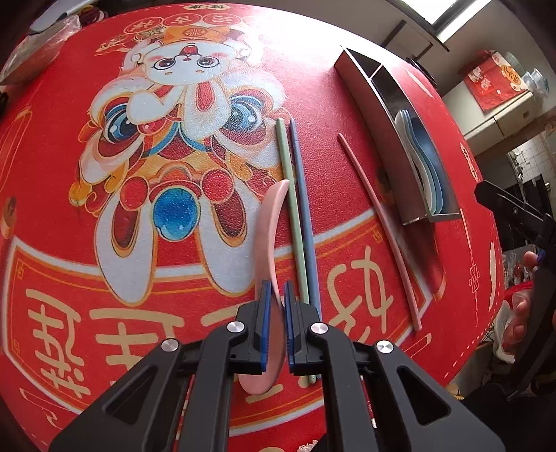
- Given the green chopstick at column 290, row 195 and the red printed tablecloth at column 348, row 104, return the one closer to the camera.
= green chopstick
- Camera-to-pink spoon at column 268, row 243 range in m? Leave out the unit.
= 0.137
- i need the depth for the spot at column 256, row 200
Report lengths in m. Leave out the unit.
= 0.158
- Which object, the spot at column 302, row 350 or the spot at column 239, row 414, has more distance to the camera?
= spot at column 239, row 414
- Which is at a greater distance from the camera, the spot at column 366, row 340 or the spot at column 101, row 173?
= spot at column 366, row 340
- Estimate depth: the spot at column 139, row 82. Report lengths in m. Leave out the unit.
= 0.152
